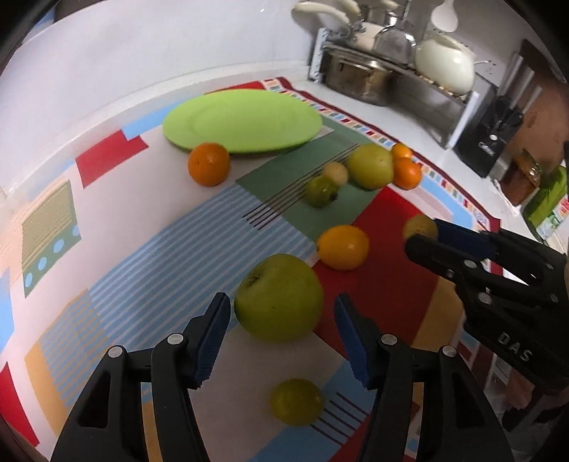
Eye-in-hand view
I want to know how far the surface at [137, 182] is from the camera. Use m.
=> 0.192 m
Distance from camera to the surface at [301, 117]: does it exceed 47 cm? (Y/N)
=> N
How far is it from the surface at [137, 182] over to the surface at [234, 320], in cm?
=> 18.0 cm
